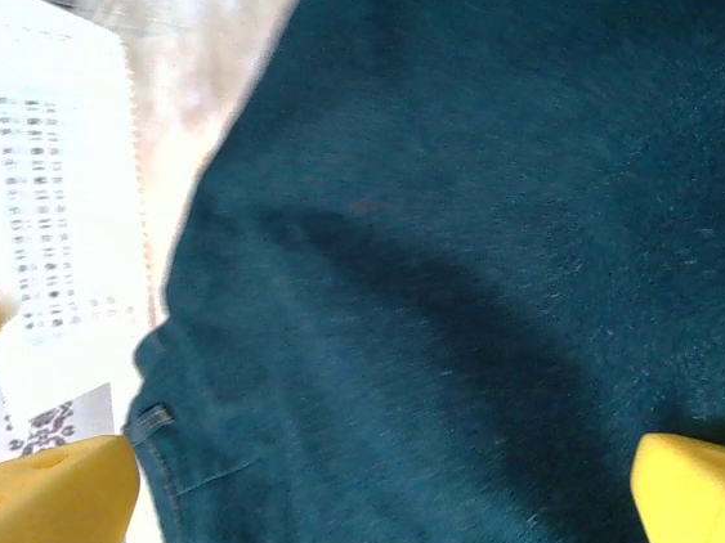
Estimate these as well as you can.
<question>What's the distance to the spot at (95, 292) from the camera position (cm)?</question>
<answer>40.5 cm.</answer>
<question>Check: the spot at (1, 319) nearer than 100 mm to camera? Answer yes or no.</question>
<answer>No.</answer>
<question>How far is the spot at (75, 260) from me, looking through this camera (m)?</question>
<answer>0.393 m.</answer>
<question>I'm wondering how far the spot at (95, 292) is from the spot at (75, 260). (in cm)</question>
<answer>2.9 cm.</answer>
